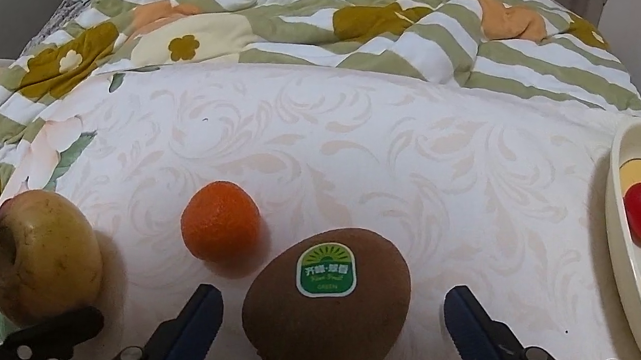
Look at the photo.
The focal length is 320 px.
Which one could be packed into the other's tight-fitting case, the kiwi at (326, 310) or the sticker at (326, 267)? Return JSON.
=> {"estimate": "the sticker"}
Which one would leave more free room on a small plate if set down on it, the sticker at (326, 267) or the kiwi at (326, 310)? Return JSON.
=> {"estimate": "the sticker"}
